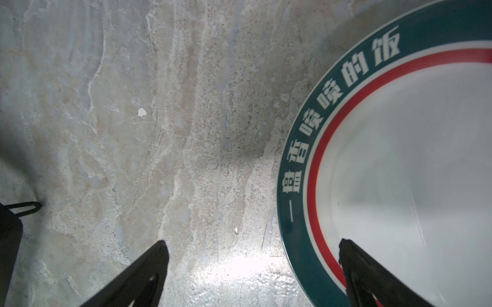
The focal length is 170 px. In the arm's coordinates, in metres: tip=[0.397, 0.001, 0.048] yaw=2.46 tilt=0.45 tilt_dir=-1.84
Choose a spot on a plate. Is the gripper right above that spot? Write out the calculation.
Plate: at (385, 172)
Where the gripper would land: (262, 215)
Offset right in the image ≈ 0.086 m
Offset up in the image ≈ 0.037 m
Image right, in the arm's axes = (cos(yaw), sin(yaw)) = (cos(2.46), sin(2.46)) = (-0.777, 0.630)
Image up, in the arm's axes = (-sin(yaw), cos(yaw)) = (-0.630, -0.777)
Move = offset right × image right + offset up × image up = 0.086 × (-0.777, 0.630) + 0.037 × (-0.630, -0.777) = (-0.090, 0.025) m
Target = tip + move = (0.397, 0.001) + (-0.090, 0.025) = (0.307, 0.026) m
Length of the move = √((-0.090)² + 0.025²) = 0.093 m
Lined up (within 0.02 m)? 0.093 ≥ 0.02, so no
